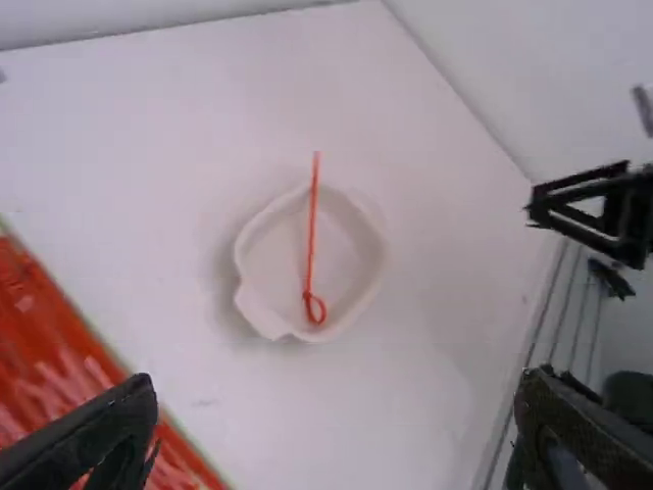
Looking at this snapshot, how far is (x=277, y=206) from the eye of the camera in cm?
43.0

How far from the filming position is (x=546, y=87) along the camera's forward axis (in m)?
0.793

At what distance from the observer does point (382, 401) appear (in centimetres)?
43.9

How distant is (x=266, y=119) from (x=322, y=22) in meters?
0.305

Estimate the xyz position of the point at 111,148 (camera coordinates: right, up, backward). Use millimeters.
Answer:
(-223, 100, -394)

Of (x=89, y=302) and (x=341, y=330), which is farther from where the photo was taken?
(x=341, y=330)

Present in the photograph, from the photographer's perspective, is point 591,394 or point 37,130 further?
point 591,394

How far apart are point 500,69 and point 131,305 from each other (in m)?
0.828

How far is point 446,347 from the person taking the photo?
1.733 feet

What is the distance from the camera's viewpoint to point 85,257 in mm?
339

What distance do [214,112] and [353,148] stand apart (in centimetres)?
21.0

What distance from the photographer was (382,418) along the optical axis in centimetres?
43.0

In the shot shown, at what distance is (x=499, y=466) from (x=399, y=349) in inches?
7.03

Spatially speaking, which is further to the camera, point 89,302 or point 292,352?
point 292,352

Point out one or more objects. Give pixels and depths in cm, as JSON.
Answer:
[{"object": "dish", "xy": [257, 309], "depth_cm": 36.4}]

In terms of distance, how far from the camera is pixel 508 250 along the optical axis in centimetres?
71.7

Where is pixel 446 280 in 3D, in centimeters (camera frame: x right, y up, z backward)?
(16.3, -4.6, -58.7)

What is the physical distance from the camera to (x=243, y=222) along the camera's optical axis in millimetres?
441
